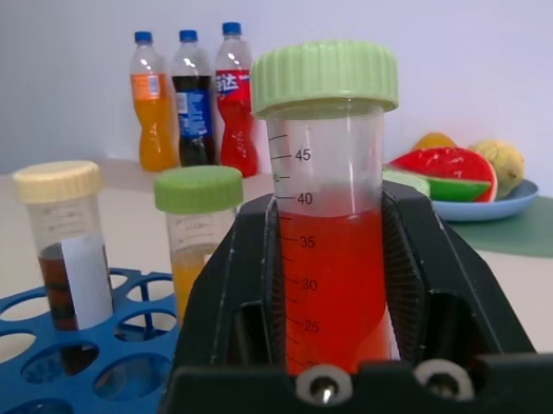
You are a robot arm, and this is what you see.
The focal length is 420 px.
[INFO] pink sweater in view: Nope.
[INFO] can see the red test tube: Yep.
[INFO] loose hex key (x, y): No loose hex key in view.
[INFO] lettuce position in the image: Not in this picture.
